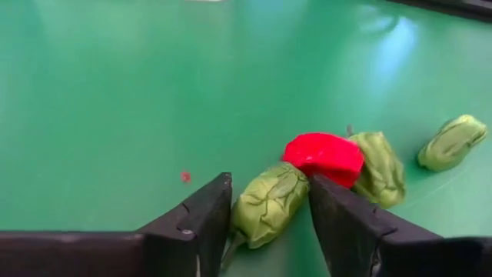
[request] For a 2 inches opening, is the green pepper seen at (462, 133) narrow enough?
[reply] yes
